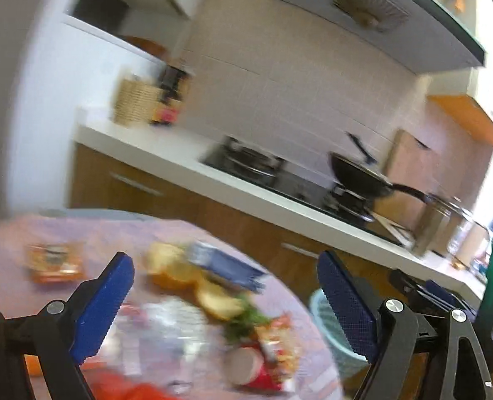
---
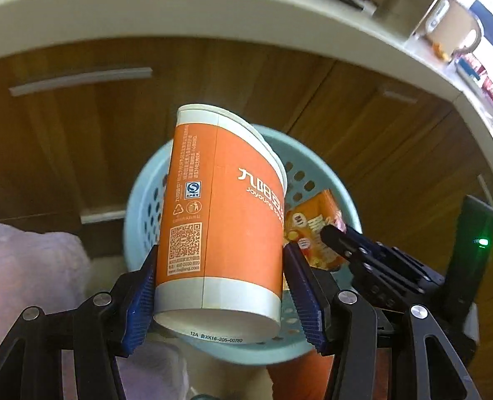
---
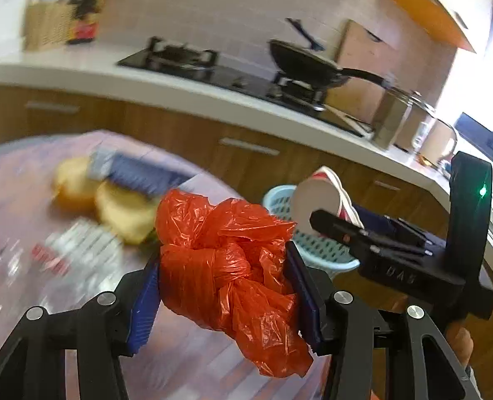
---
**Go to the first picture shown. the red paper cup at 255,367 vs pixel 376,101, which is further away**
pixel 376,101

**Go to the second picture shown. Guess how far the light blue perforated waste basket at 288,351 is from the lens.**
0.206 m

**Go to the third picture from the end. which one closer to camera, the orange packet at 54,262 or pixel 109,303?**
pixel 109,303

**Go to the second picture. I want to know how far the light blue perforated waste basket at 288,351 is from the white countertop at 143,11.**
0.312 m

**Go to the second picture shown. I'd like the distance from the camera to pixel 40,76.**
0.155 m

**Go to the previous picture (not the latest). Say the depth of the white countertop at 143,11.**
0.141 m

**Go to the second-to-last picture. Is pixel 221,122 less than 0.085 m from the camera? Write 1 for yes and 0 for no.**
0

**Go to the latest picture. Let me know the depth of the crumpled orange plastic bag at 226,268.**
0.102 m

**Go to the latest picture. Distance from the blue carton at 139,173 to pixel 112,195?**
0.042 m

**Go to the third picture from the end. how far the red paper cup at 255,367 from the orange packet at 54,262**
0.294 m

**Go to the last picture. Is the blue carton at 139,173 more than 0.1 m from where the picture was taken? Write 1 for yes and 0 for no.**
1

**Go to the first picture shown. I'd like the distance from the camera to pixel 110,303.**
0.082 m

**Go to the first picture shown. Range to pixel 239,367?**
0.262 m

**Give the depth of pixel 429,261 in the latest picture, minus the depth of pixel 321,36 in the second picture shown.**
-0.083 m

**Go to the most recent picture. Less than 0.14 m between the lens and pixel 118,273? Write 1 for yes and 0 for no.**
0

